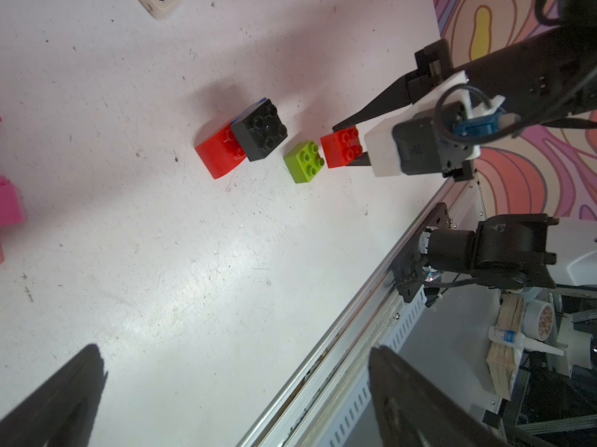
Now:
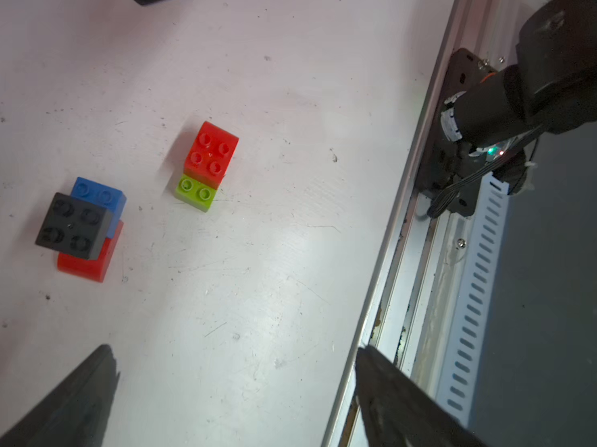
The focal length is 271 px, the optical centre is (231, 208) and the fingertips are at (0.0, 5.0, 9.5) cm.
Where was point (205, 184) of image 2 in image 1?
[316, 165]
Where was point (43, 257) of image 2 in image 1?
[188, 128]
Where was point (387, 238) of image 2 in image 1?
[364, 286]
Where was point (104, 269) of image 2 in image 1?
[224, 172]
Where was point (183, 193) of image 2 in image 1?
[300, 160]
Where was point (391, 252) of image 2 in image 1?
[363, 296]
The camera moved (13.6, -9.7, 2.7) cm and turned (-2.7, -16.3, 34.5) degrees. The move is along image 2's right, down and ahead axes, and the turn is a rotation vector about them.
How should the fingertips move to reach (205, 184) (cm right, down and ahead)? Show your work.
Match in image 1: (316, 165)
Lens distortion: small
Corrected for the turn = (316, 165) rotated by (2.7, 16.3, -34.5) degrees = (357, 75)
Disparity in x = 357 - 205 = 152 px
Pixels from centre = 357 - 231 = 126 px
Depth = (focal length * move right - pixels from centre * move ahead) / disparity = (271 * 13.6 - 126 * 2.7) / 152 = (3685.6 - 340.2) / 152 = 3345.4 / 152 = 22.0 cm
Right of the camera ≈ -2.2 cm
Down from the camera ≈ -1.8 cm
From the fingertips = (right, down, depth) - fingertips = (-2.2, -1.8, 22.0) - (0.0, 5.0, 9.5) = (-2.2, -6.8, 12.5) cm
Would closing now pinch that exact spot? no
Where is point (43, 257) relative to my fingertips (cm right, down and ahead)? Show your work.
Match in image 1: (188, 128)
Lens distortion: small
Corrected for the turn = (188, 128) rotated by (2.7, 16.3, -34.5) degrees = (220, 133)
Disparity in x = 220 - 43 = 177 px
Pixels from centre = 220 - 231 = -11 px
Depth = (focal length * move right - pixels from centre * move ahead) / disparity = (271 * 13.6 - (-11) * 2.7) / 177 = (3685.6 - (-29.7)) / 177 = 3715.3 / 177 = 21.0 cm
Right of the camera ≈ -14.7 cm
Down from the camera ≈ 3.6 cm
From the fingertips = (right, down, depth) - fingertips = (-14.7, 3.6, 21.0) - (0.0, 5.0, 9.5) = (-14.7, -1.4, 11.5) cm
Would closing now pinch that exact spot? no
